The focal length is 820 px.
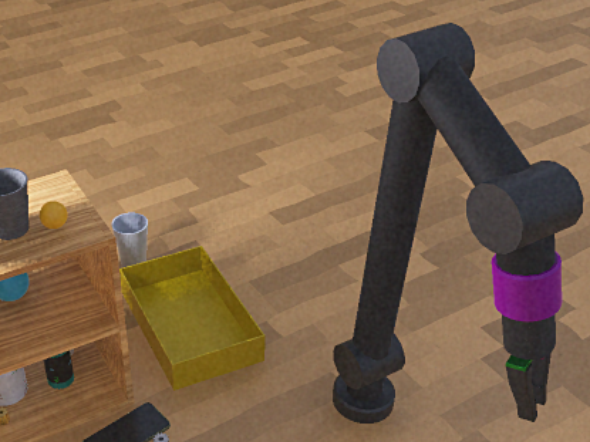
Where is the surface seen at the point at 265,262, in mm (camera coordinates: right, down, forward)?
(-64, 88, 1765)

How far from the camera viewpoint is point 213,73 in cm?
248.7

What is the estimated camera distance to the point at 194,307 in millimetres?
1633

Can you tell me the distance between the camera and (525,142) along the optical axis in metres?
2.201

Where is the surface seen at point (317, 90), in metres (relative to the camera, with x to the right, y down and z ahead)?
(0.063, -0.377, 2.411)

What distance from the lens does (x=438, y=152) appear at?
2150 millimetres

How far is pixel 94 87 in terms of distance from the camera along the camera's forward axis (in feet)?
7.864

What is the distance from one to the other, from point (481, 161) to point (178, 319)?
0.829 metres

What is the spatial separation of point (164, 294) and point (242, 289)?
16.2cm

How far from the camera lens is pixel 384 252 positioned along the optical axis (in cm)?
121.6

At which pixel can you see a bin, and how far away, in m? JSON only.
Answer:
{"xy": [191, 317], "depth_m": 1.609}

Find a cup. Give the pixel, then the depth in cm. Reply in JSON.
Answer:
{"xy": [9, 206], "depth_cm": 115.0}

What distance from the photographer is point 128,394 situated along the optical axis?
1406 millimetres

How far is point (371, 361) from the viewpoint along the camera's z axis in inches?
53.34
